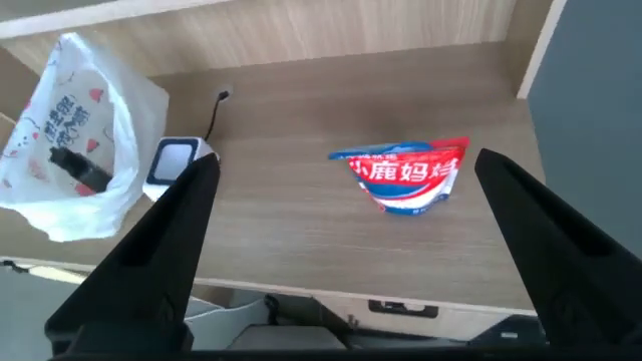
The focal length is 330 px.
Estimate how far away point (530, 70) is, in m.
0.51
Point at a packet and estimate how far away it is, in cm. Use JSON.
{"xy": [406, 170], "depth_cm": 40.3}
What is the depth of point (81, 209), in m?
0.50
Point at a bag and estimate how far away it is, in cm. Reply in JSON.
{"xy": [94, 113], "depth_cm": 67.3}
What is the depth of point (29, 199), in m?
0.52
